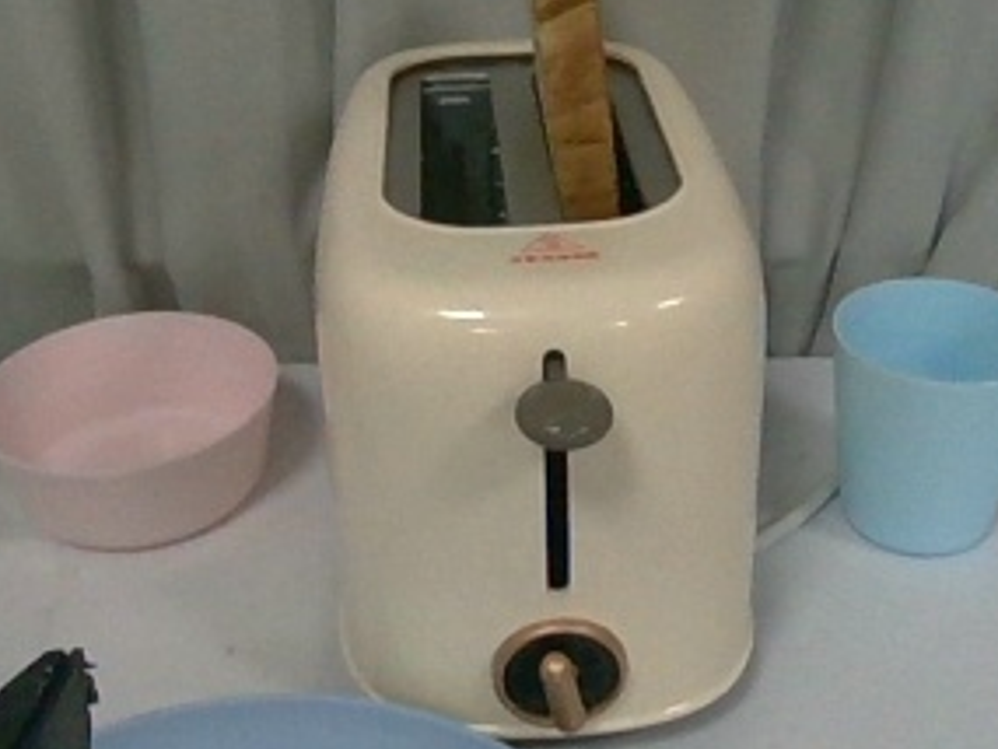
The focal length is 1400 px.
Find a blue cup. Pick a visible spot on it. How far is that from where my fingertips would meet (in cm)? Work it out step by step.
Where the fingertips would meet: at (601, 659), depth ≈ 10.0 cm
Blue cup: at (961, 390), depth ≈ 46.0 cm
Ahead = object depth − fingertip depth = 46.0 − 10.0 = 36.0 cm
Right of the fingertips ≈ 14.7 cm
Down from the fingertips ≈ -0.8 cm
Total distance = √(ahead² + right² + down²) = √(36.0² + 14.7² + (-0.8)²) = 38.9 cm
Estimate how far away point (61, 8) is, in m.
0.519
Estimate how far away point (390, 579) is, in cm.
39.9
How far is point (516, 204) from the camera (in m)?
0.414
